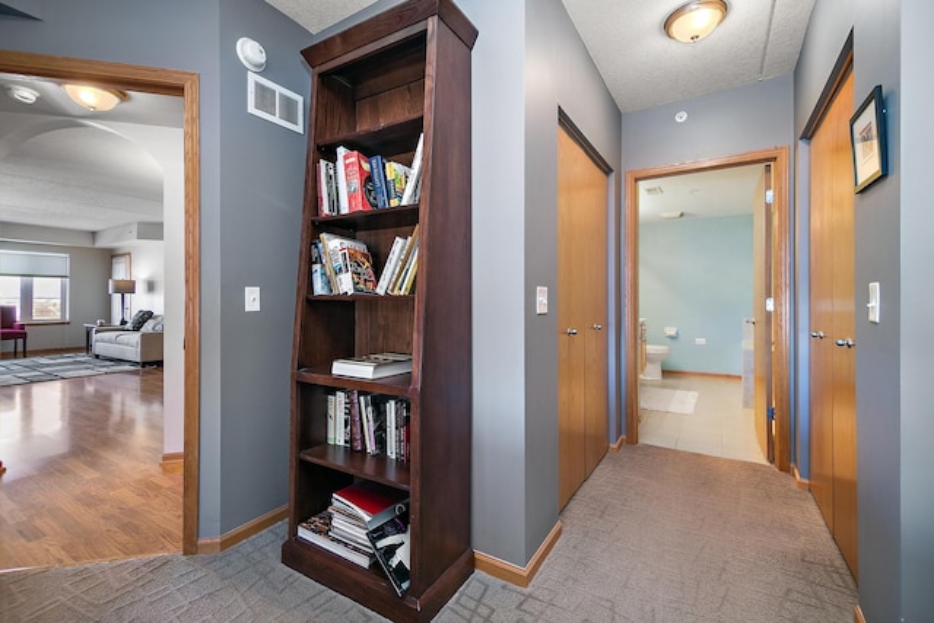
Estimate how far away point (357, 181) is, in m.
1.699
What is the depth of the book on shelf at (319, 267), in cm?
175.9
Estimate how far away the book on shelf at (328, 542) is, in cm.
163.5
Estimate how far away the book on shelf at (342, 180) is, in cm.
172.8
